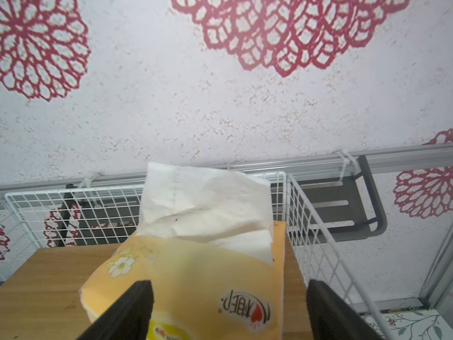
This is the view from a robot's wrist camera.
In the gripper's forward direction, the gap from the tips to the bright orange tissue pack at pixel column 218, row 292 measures 1.3 centimeters.
